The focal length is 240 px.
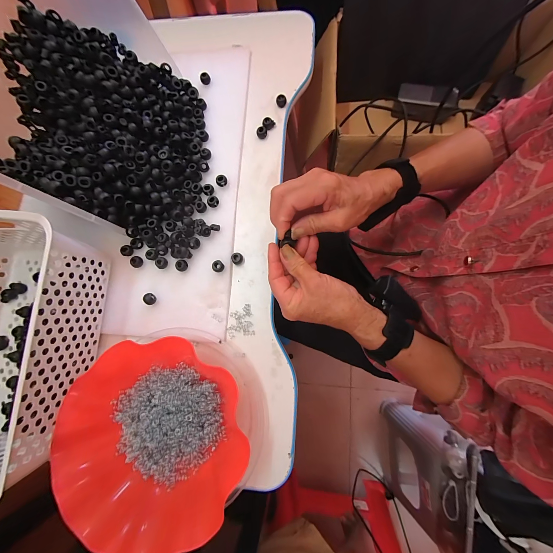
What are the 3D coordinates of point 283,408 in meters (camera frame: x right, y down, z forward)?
(0.010, 0.180, 0.330)

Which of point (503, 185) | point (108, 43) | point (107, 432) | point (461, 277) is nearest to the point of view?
point (503, 185)

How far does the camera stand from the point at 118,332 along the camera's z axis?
1.196 feet

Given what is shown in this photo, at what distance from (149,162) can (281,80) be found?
0.906ft

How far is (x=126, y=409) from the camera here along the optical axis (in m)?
0.326

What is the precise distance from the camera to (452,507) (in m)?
0.565

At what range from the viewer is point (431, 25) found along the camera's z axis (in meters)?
0.511

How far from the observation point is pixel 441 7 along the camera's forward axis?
1.608 ft

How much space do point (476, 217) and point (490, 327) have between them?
4.66 inches

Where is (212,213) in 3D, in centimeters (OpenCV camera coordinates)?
(-10.1, -9.8, 38.2)

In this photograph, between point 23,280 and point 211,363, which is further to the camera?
point 23,280

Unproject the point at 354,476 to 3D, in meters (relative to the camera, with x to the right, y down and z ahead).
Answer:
(0.280, 0.712, 0.859)

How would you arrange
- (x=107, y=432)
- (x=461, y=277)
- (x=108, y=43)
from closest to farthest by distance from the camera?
(x=461, y=277) → (x=107, y=432) → (x=108, y=43)

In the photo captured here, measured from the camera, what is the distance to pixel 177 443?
31.0 cm

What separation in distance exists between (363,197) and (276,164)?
193 mm

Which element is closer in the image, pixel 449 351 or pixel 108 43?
pixel 449 351

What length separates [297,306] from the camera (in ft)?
0.905

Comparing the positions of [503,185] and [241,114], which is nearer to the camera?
[503,185]

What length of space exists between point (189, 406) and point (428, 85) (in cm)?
82.5

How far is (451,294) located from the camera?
282 millimetres

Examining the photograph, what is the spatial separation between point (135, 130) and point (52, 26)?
0.555 feet

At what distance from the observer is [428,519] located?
1.995 ft

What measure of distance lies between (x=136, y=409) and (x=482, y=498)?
2.221 feet
